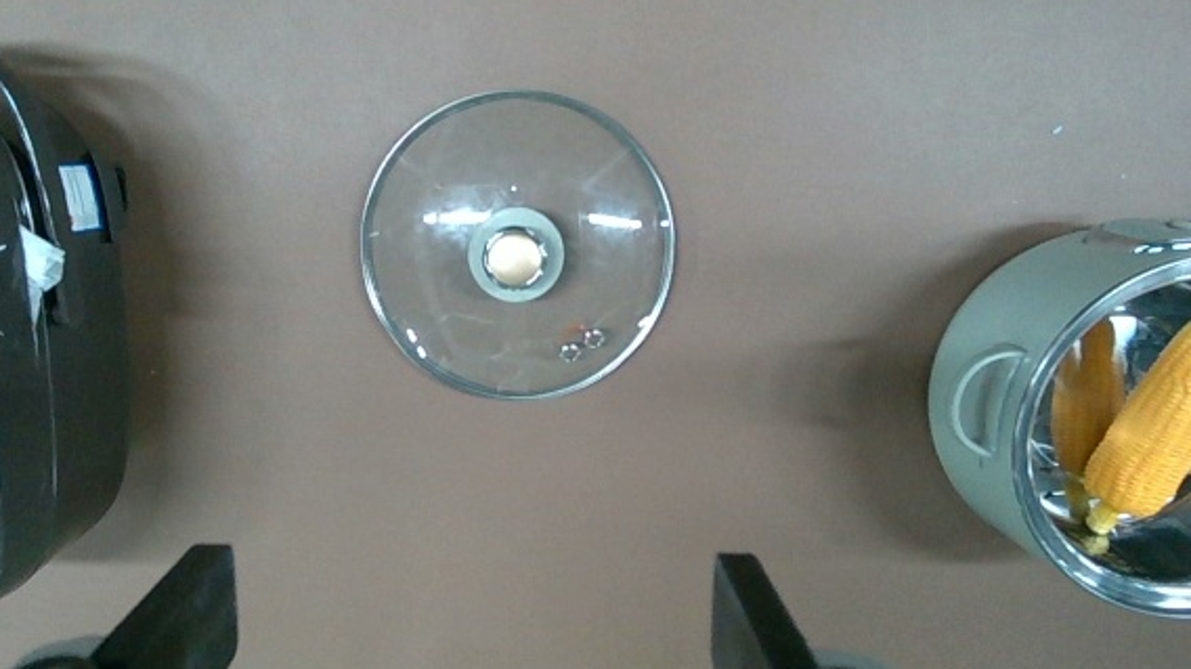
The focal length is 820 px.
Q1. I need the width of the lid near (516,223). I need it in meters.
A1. 0.242 m

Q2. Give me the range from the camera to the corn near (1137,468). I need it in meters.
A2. 0.541 m

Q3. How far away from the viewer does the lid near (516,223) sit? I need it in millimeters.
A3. 597 mm

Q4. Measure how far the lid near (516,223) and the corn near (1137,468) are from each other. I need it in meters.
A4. 0.454 m

